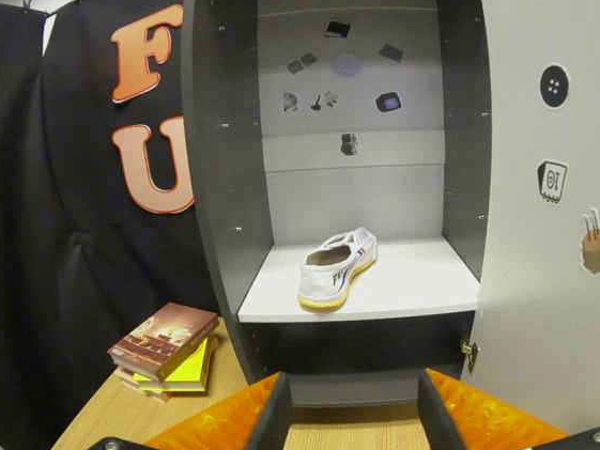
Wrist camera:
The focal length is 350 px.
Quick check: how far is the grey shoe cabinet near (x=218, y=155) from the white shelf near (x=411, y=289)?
Around 32.9 cm.
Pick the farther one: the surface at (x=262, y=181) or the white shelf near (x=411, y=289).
The surface at (x=262, y=181) is further.
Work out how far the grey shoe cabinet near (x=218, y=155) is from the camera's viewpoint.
Depth: 42.4 cm.
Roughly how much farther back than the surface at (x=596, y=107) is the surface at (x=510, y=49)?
The surface at (x=510, y=49) sits 9.2 cm further back.
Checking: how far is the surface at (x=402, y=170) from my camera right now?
Looks like 62.0 cm.
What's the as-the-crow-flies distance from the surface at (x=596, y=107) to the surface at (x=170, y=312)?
86.6 cm
